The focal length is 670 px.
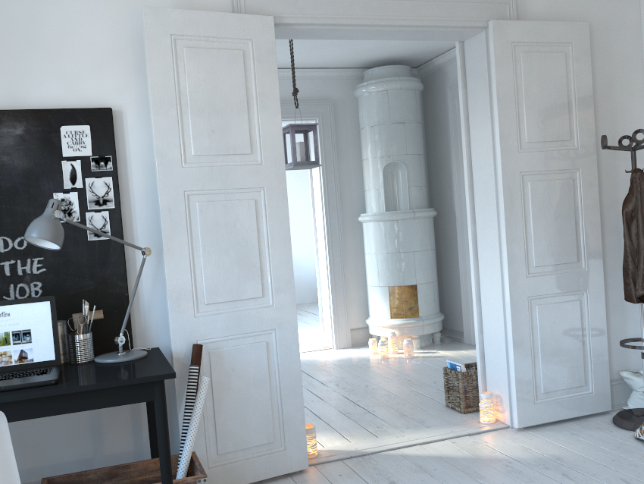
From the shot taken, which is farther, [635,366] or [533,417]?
[635,366]

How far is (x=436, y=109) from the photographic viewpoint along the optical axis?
272 inches

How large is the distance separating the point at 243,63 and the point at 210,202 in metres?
0.72

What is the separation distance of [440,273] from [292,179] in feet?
14.2

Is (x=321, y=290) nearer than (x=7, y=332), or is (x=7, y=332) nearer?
(x=7, y=332)

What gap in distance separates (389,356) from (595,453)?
2896mm

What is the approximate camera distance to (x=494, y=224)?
156 inches

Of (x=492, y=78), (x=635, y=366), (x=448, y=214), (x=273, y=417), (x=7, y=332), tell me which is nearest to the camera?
(x=7, y=332)

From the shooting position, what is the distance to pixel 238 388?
3.30 m

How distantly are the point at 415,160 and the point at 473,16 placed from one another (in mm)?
2718

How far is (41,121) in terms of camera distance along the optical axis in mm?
3064

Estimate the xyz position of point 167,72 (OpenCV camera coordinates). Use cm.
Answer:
(-72, -80, 315)

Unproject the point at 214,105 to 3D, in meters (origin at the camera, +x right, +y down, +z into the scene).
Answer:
(-0.52, -0.66, 3.26)

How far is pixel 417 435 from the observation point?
3.90m

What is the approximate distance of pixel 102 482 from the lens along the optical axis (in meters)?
2.92

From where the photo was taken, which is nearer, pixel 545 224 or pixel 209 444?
pixel 209 444

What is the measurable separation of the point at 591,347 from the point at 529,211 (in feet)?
3.01

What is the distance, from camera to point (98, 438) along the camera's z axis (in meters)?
3.20

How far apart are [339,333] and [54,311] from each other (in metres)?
4.28

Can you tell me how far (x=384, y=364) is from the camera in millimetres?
5928

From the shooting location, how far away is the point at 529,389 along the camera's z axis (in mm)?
3913

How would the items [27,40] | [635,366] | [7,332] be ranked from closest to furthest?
[7,332]
[27,40]
[635,366]

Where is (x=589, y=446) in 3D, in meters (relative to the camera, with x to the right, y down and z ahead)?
(1.41, 1.08, 3.59)
